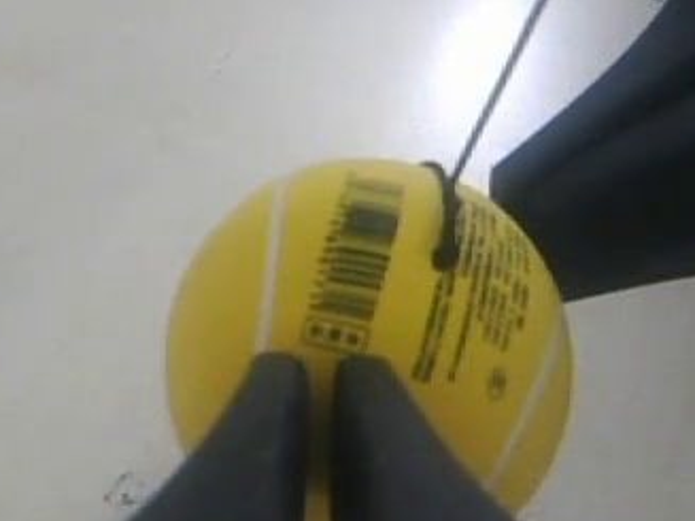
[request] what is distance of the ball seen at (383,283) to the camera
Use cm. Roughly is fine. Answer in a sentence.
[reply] Looking through the camera, the ball seen at (383,283) is about 13 cm away.
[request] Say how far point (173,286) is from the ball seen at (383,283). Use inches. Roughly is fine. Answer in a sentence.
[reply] The direct distance between point (173,286) and the ball seen at (383,283) works out to 9 in.
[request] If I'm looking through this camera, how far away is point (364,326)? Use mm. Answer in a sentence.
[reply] Looking through the camera, point (364,326) is about 133 mm away.
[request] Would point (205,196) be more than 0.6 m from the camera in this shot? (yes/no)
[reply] no
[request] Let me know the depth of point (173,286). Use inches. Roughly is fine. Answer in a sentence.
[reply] Point (173,286) sits 14 in from the camera.
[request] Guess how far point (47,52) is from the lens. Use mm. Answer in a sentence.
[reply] In camera coordinates, point (47,52) has a depth of 429 mm.
